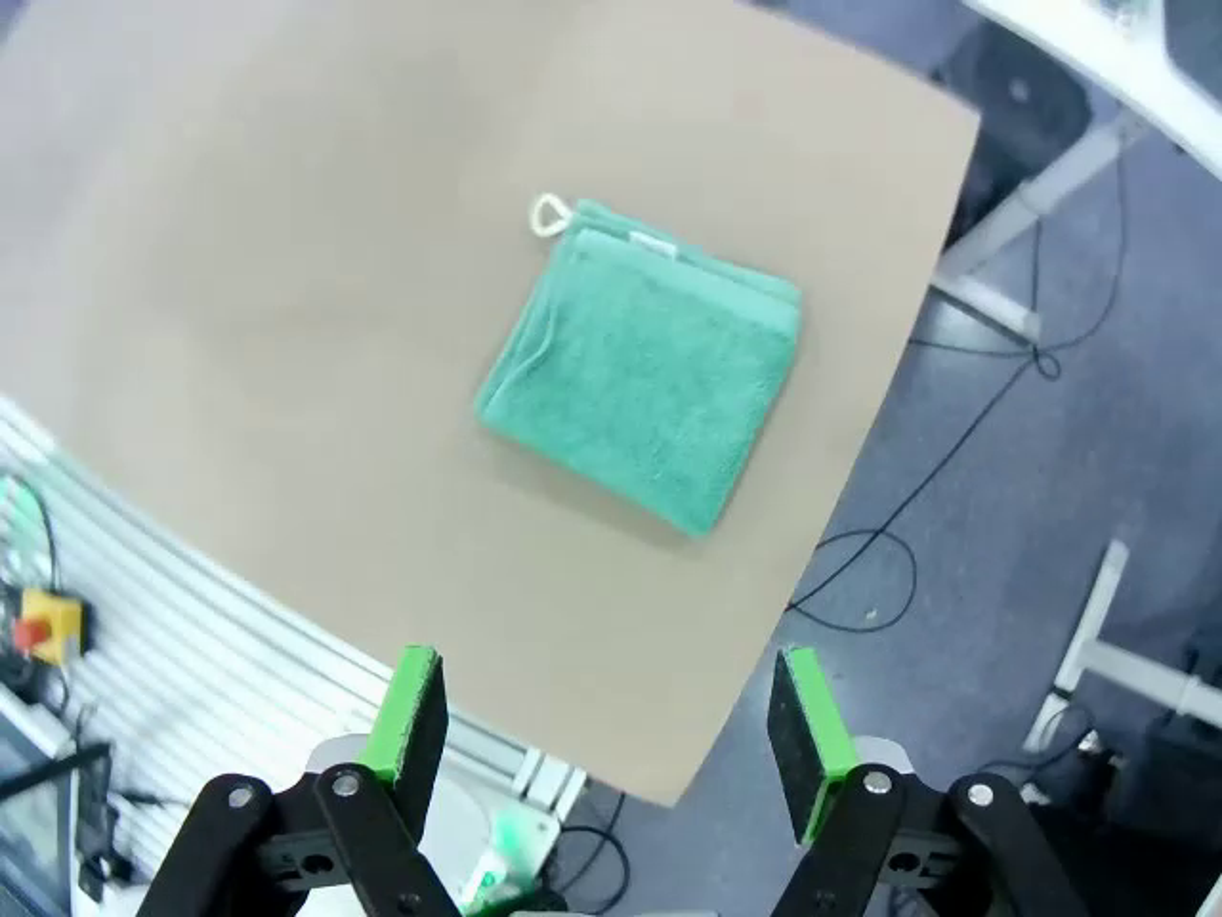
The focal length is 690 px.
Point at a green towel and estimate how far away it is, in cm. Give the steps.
Location: (646, 358)
Endpoints: (530, 298), (763, 420)
Apparent size = sqrt((763 - 530)^2 + (420 - 298)^2) = 263 px
Actual size: about 17.8 cm
Distance = focal length * actual size / apparent size = 690 * 17.8 / 263 = 46.7 cm
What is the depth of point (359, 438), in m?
0.487
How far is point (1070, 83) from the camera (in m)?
0.879
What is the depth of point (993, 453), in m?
1.292
